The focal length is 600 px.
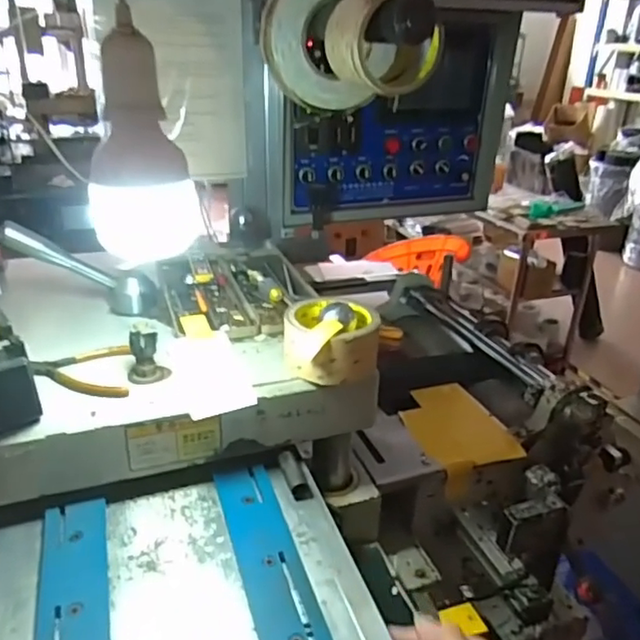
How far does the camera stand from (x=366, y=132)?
103.7cm

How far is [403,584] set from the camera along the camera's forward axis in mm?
656

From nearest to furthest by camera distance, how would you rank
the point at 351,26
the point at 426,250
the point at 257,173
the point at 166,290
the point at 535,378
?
the point at 351,26 < the point at 166,290 < the point at 535,378 < the point at 257,173 < the point at 426,250

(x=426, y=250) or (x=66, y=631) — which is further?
(x=426, y=250)

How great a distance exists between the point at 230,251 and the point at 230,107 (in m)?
0.226

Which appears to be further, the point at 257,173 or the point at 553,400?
the point at 257,173

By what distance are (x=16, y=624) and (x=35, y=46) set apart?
0.735 metres

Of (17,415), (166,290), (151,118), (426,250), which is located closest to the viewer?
(151,118)

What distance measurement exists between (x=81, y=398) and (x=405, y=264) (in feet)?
6.107

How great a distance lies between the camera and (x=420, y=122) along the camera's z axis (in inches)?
42.04

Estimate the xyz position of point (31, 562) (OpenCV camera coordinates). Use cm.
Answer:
(-23.7, 20.0, 48.3)

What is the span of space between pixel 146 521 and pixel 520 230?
2.265 metres

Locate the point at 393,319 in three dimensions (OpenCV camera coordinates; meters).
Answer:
(0.134, 0.000, 1.083)

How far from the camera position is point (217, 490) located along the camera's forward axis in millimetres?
559

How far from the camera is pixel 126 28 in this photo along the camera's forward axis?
39.3cm

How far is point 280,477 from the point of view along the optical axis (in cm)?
58.0

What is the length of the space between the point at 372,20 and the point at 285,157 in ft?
1.574

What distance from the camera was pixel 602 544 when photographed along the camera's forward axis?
1.490 m

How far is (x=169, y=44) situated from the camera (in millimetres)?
869

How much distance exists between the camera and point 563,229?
252.0 cm

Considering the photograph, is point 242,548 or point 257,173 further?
point 257,173

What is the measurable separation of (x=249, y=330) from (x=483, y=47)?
724 mm

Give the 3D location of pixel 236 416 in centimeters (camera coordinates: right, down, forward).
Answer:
(-7.9, 9.1, 55.8)
